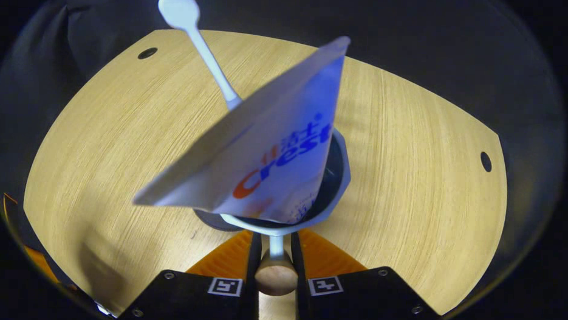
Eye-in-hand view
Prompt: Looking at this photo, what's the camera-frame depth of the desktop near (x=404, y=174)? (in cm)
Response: 21.9

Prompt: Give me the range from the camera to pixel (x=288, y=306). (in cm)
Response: 14.6

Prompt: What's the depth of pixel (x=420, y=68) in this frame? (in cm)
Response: 31.1

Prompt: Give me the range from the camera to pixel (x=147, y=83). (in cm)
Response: 26.6

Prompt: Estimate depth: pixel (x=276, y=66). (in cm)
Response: 29.0

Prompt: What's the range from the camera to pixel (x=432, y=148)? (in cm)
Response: 24.0

